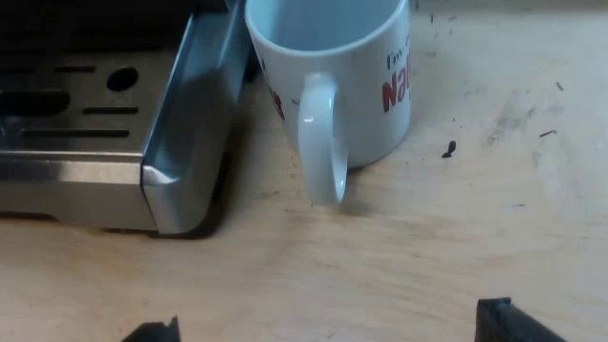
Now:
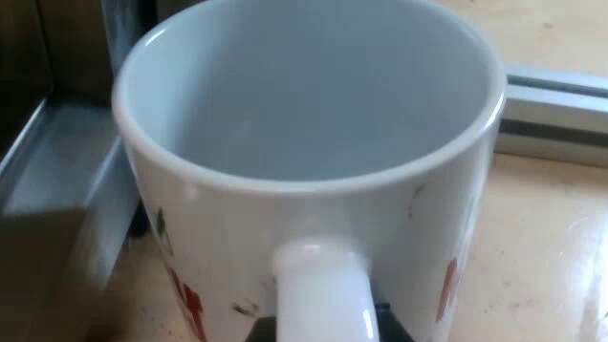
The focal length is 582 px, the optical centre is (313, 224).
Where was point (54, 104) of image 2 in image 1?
[197, 15]
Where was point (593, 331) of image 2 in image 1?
[515, 101]
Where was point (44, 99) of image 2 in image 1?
[192, 14]
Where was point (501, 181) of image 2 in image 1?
[477, 15]
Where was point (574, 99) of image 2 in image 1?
out of view
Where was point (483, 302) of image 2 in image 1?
[448, 94]
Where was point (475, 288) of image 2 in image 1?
[444, 87]
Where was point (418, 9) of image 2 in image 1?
out of view
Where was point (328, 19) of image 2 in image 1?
out of view
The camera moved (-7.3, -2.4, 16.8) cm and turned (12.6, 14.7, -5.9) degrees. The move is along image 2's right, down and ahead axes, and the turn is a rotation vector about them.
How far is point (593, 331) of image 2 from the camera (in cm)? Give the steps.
Same point in image 1: (515, 101)
Lens distortion: small
Without the rotation = (515, 101) rotated by (-12.6, -14.7, 5.9) degrees = (360, 247)
Parallax in x = 360 − 593 = -233 px
Pixels from centre = 360 − 313 = 47 px
Depth = (focal length × move right − pixels from centre × move ahead) / parallax = (582 × (-7.3) − 47 × 16.8) / (-233) = (-4248.6 − 789.6) / (-233) = -5038.2 / (-233) = 21.6 cm
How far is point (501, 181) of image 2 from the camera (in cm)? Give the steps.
Same point in image 1: (477, 15)
Lens distortion: small
Without the rotation = (477, 15) rotated by (-12.6, -14.7, 5.9) degrees = (332, 165)
Parallax in x = 332 − 501 = -169 px
Pixels from centre = 332 − 313 = 19 px
Depth = (focal length × move right − pixels from centre × move ahead) / parallax = (582 × (-7.3) − 19 × 16.8) / (-169) = (-4248.6 − 319.2) / (-169) = -4567.8 / (-169) = 27.0 cm
